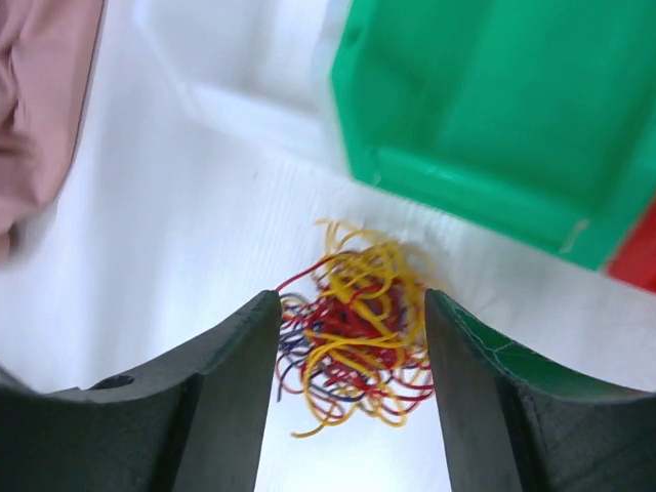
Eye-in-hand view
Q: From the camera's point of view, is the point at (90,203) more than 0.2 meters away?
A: yes
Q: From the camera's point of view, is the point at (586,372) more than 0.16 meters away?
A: yes
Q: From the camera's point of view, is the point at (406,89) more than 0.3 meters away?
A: no
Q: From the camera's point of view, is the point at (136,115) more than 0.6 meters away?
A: no
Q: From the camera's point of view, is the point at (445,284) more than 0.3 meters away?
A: no
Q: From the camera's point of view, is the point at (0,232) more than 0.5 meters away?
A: no
